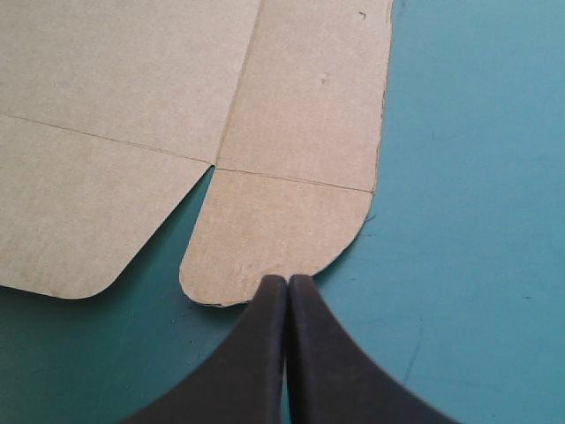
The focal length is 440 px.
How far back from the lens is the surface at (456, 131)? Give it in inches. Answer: Depth: 10.9 in.
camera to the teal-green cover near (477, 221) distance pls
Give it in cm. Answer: Its depth is about 24.6 cm.
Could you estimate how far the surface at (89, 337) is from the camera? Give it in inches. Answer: It's 8.6 in away.
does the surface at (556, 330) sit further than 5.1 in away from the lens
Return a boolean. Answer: true
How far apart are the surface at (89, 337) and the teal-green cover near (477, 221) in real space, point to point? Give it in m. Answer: It's about 0.215 m.
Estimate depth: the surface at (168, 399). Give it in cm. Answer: About 6.4 cm.
